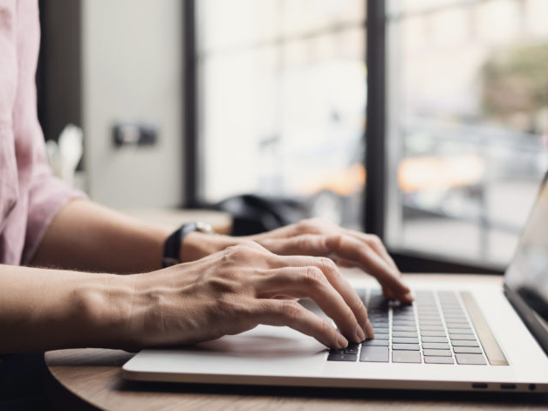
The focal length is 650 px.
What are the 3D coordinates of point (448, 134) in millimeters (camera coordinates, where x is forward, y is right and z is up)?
(3187, 865, 352)

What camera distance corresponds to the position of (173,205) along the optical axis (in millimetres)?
4299

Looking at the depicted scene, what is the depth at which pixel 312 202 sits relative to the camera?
3.62m

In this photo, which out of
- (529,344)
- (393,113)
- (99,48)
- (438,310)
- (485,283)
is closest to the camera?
(529,344)

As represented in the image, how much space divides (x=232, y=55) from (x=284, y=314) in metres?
3.67

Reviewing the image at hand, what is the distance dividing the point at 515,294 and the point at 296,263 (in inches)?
11.3

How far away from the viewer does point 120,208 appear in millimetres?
4015

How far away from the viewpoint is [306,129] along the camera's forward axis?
356 centimetres

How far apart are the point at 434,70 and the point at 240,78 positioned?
1.41 meters

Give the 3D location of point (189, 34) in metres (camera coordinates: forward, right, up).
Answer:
(4.18, -0.53, 1.08)

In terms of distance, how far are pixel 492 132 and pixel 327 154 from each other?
85cm

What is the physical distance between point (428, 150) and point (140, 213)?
1.42 metres

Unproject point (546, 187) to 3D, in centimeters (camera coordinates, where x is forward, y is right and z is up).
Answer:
(76, 33, 2)

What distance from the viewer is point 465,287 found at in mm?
811

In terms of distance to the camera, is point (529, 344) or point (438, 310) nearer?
point (529, 344)

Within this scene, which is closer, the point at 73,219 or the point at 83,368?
the point at 83,368

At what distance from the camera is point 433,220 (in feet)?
10.7

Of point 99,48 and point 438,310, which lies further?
point 99,48

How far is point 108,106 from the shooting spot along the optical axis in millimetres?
3977

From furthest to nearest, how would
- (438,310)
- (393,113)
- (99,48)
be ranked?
(99,48) > (393,113) > (438,310)

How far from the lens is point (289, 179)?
3.74m

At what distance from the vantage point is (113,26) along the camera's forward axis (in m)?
3.96

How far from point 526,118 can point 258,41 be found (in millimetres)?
1739
